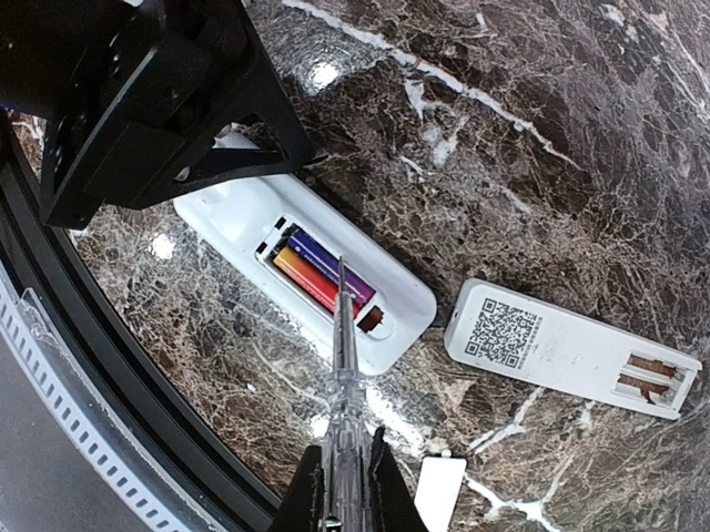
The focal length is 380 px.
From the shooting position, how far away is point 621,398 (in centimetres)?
14.5

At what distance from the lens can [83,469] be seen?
0.22 metres

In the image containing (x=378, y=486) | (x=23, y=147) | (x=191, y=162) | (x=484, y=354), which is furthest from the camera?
(x=23, y=147)

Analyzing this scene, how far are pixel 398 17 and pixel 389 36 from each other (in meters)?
0.01

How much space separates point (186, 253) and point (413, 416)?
145 mm

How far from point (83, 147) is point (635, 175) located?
222 millimetres

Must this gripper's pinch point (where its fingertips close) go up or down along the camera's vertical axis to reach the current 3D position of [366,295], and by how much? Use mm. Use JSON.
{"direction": "up", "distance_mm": 40}

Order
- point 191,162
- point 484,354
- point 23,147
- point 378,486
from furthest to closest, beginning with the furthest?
point 23,147, point 484,354, point 191,162, point 378,486

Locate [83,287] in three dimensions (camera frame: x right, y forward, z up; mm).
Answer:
(-166, 203, -13)

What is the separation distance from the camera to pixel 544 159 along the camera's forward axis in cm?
15.8

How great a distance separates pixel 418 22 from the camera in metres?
0.16

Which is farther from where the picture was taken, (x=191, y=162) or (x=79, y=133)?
(x=191, y=162)

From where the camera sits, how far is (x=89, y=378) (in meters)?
0.21

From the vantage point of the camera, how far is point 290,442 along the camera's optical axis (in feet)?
0.64

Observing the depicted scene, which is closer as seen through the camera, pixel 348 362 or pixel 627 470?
pixel 348 362

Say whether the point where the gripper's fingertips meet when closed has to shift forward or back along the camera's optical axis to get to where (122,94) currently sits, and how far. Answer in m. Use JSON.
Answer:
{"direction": "back", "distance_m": 0.036}

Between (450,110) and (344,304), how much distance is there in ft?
0.34

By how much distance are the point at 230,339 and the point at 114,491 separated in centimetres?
18.1

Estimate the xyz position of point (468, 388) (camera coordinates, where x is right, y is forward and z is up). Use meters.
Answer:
(0.062, 0.176, -0.061)

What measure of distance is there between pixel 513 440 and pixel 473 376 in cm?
4.8

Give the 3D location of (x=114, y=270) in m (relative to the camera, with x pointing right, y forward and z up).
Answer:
(-0.136, 0.198, -0.003)

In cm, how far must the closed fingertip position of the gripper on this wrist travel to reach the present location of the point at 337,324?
4.4

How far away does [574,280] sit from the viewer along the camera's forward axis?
16.3cm

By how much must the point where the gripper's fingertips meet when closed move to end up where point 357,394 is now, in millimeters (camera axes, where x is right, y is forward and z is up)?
(3, 6, 17)

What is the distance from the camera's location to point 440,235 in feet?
0.56

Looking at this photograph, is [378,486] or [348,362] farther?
[348,362]

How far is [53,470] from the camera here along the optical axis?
23.1 centimetres
